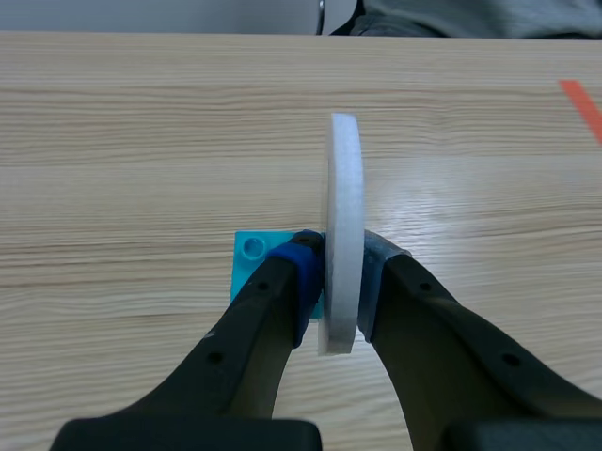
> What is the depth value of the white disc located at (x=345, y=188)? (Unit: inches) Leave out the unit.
4.5
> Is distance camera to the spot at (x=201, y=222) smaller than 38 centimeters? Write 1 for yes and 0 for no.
1
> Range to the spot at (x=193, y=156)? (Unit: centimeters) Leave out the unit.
26.2
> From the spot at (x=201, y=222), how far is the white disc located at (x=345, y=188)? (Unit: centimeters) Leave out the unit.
14.5
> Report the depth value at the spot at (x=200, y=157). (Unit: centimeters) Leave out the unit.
26.2
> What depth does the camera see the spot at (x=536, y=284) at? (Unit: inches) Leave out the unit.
9.0
